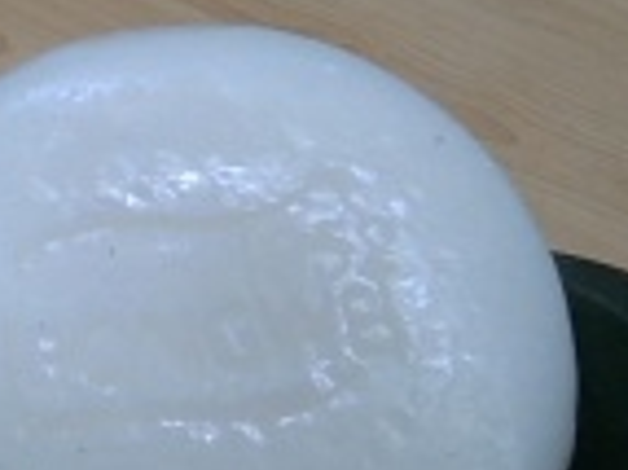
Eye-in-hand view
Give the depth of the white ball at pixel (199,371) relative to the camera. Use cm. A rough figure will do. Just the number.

8

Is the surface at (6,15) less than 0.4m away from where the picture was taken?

yes

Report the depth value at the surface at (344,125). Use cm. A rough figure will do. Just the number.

9

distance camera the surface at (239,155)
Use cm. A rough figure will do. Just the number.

8

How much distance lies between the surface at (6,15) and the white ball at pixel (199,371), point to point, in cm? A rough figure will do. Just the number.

26

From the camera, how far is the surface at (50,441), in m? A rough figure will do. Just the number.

0.07

